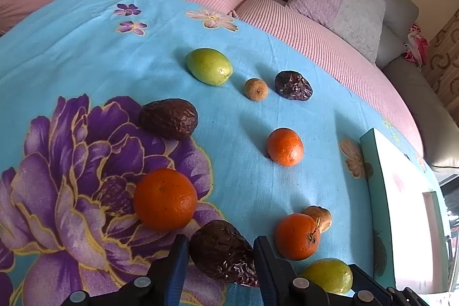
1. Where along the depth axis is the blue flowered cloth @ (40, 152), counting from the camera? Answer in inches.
4.7
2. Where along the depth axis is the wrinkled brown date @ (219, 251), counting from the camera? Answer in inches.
4.4
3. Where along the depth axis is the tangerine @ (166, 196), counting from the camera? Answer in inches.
4.6
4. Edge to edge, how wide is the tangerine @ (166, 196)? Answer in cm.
3.7
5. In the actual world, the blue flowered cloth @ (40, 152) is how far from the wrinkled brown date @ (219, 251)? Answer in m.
0.141
